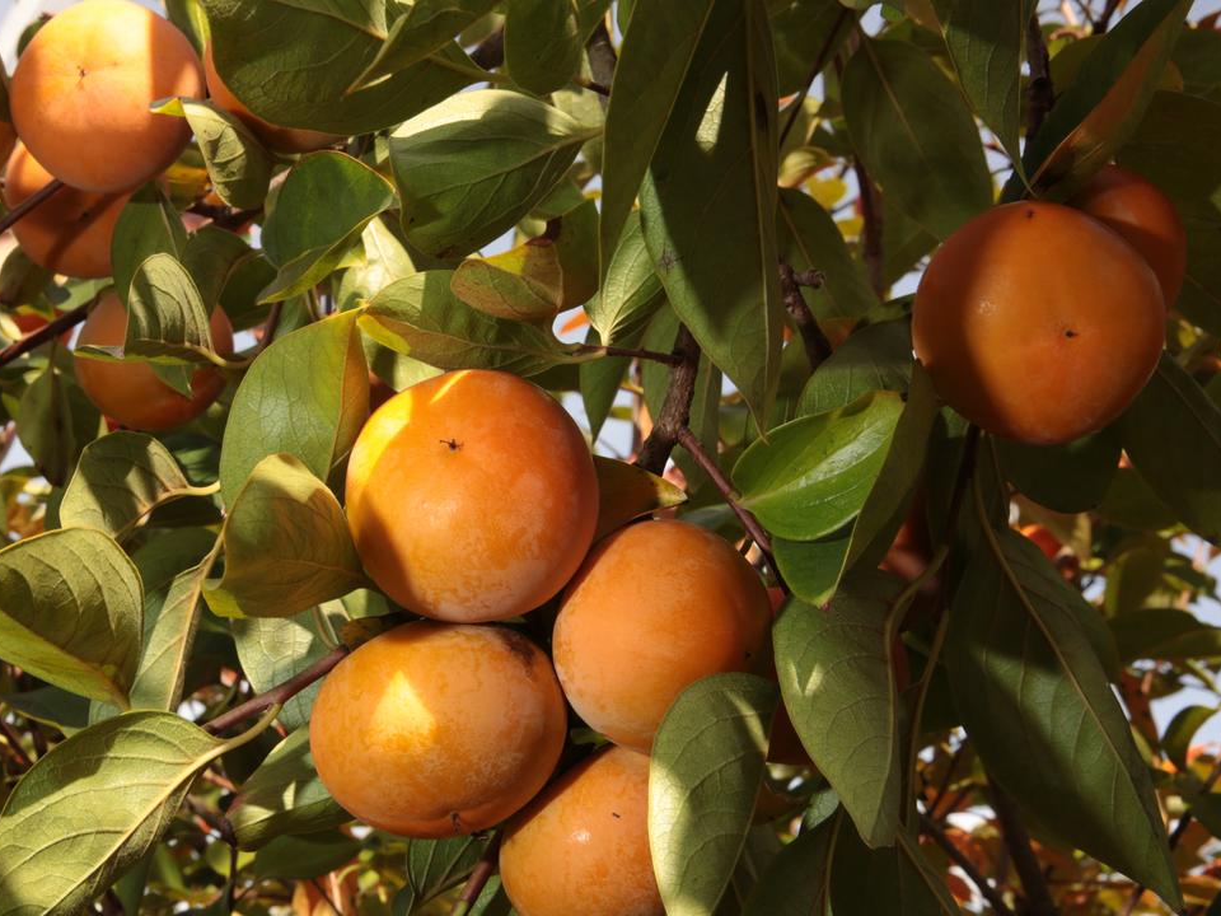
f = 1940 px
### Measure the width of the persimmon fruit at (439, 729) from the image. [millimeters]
66

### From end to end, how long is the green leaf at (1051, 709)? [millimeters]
124

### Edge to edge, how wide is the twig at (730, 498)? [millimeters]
4

